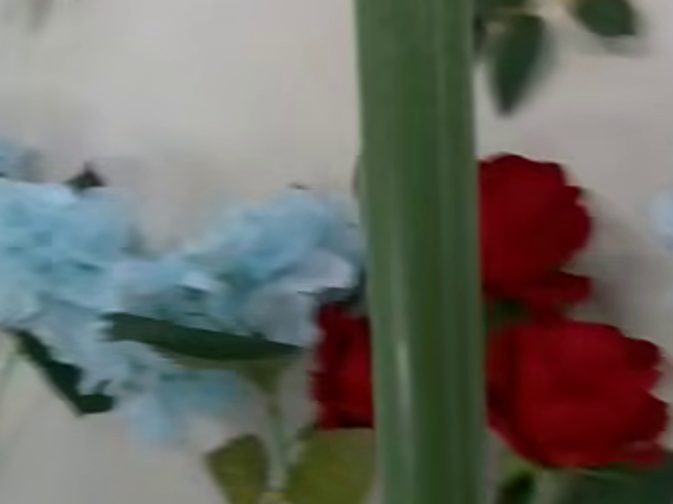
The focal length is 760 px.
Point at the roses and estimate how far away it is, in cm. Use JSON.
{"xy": [576, 391], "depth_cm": 31.1}
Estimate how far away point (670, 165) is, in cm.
37.8
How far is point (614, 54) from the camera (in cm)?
40.1
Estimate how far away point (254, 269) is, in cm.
36.6
